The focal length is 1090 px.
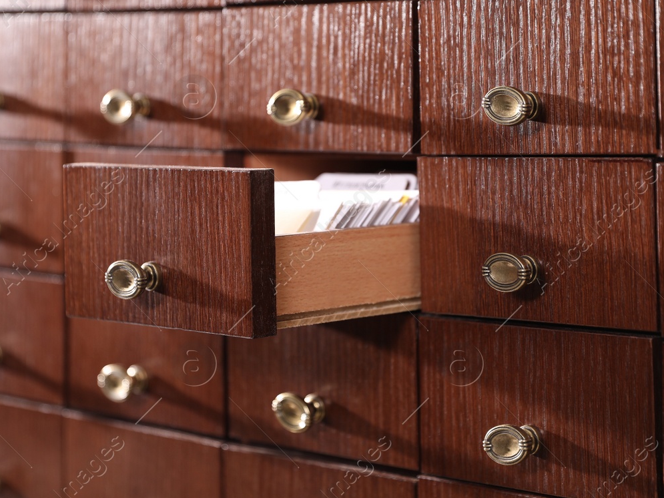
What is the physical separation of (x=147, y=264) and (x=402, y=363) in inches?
12.8

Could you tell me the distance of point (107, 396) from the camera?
1.42 metres

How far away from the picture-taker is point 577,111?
3.61ft

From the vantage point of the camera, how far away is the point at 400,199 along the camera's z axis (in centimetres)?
123

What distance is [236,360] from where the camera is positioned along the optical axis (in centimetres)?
135

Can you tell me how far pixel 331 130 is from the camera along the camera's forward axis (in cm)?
125

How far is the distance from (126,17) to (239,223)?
0.48 metres

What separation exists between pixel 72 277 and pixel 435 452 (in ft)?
1.45

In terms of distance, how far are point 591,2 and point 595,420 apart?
42 cm

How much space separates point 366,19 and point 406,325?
1.13ft

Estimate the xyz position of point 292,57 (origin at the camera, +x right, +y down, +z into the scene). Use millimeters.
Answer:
(-46, -221, 1263)

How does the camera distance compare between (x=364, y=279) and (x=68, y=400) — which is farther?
(x=68, y=400)

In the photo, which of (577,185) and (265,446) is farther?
(265,446)

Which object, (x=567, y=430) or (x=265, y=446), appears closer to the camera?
(x=567, y=430)

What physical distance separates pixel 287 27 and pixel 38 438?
2.21 feet

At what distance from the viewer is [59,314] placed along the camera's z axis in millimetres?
1468

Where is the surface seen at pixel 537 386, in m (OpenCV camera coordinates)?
(0.22, 0.14, 1.15)

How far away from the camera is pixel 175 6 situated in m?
1.34

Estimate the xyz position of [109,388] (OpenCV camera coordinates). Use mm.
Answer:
(-281, 177, 1384)

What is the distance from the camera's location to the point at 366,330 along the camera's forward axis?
1254mm

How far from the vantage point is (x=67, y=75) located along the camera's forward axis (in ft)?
4.69
